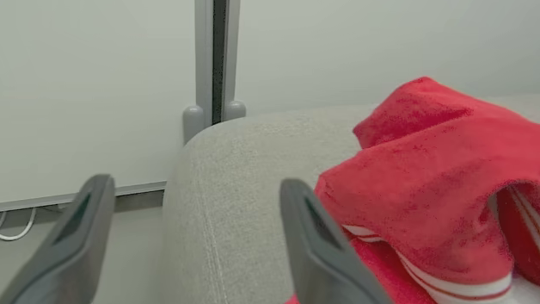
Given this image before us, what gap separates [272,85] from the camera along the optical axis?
0.799 meters

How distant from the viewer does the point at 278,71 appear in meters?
0.787

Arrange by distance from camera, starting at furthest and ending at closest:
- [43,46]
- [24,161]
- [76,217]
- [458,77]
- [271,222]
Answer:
1. [458,77]
2. [24,161]
3. [43,46]
4. [271,222]
5. [76,217]

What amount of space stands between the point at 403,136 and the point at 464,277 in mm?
88

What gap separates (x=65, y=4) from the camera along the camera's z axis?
597 mm

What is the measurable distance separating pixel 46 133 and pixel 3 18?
20.1cm

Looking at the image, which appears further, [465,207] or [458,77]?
[458,77]

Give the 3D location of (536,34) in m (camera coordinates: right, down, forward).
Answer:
(0.519, -0.231, 0.907)

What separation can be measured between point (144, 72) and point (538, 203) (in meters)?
0.605

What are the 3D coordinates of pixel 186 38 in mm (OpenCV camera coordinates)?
(-140, -190, 693)

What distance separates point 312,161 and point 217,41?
0.395 meters

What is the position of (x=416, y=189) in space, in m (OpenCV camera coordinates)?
(0.078, 0.021, 0.242)

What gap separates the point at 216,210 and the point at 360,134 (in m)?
0.139

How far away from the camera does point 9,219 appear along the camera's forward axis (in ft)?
2.586

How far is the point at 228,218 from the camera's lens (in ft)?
1.153

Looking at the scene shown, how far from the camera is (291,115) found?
513 millimetres

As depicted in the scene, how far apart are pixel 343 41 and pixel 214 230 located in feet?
1.791

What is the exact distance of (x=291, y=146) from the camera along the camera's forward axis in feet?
1.421

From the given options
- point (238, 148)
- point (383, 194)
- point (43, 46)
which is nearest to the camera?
point (383, 194)

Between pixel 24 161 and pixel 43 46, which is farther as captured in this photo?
pixel 24 161

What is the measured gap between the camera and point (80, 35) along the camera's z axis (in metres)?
0.627

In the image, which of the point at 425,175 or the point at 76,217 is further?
the point at 425,175

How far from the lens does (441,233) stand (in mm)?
231
